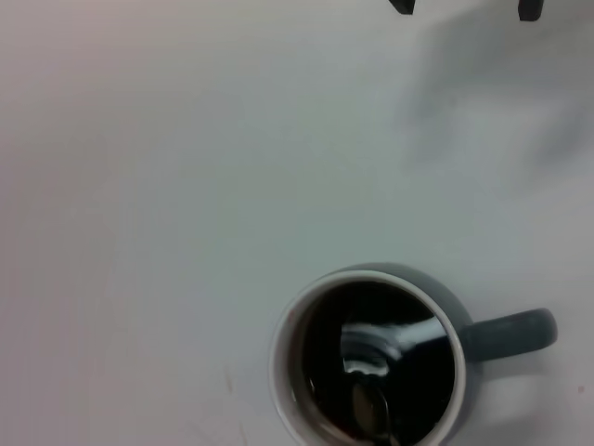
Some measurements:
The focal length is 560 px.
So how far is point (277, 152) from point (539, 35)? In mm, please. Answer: 157 millimetres
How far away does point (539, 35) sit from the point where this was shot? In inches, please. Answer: 12.0 inches
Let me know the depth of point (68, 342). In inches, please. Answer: 14.5 inches
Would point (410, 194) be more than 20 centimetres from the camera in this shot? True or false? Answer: True
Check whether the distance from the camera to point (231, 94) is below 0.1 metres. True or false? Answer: False
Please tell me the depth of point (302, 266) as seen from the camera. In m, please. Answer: 0.327 metres
